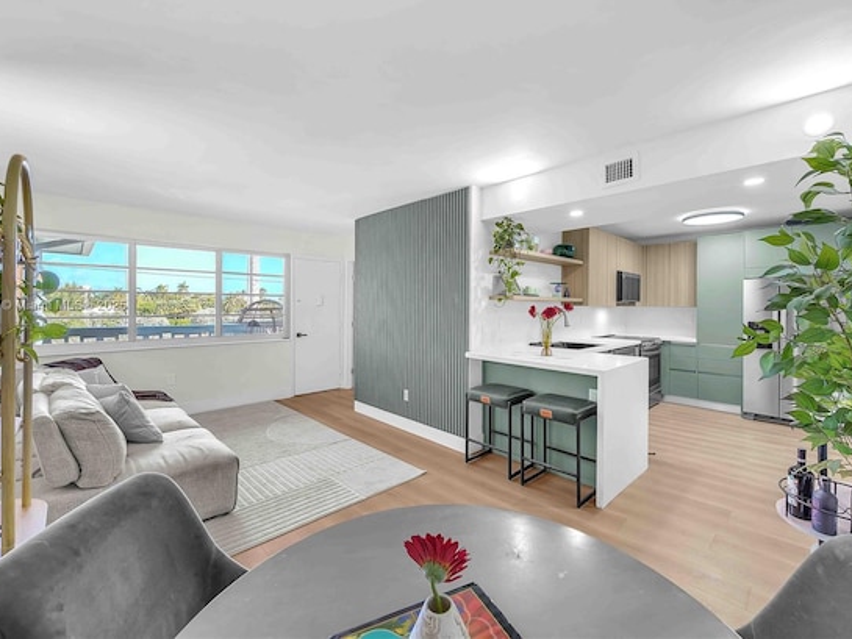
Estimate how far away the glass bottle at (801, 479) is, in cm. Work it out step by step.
Opposite edges: (802, 448), (797, 519)
Actual size ~ 27.3 cm
Size in the image = sqrt((802 - 797)**2 + (519 - 448)**2) = 71 px
Focal length ~ 400 px
Distance = focal length * actual size / size in the image = 400 * 27.3 / 71 = 153.8 cm
